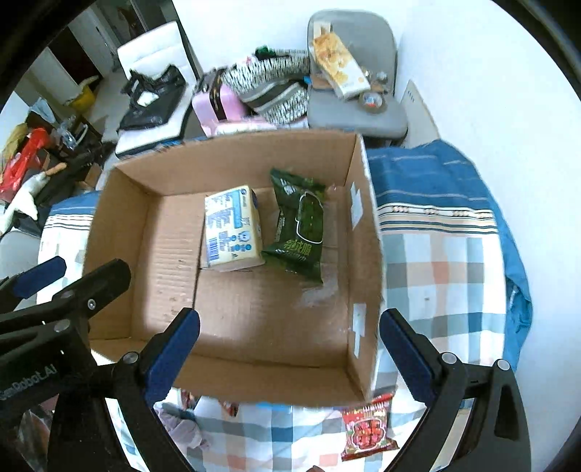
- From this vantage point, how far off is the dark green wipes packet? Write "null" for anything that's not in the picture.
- 223 millimeters
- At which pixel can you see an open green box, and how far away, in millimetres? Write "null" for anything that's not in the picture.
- null
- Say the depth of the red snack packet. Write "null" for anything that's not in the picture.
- 208 millimeters
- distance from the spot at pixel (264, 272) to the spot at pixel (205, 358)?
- 134 millimeters
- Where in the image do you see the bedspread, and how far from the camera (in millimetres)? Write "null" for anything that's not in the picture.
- (443, 269), 244 millimeters
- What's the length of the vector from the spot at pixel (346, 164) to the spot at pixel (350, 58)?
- 758 millimeters
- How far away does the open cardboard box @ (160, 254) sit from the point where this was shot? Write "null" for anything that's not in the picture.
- 294 millimeters
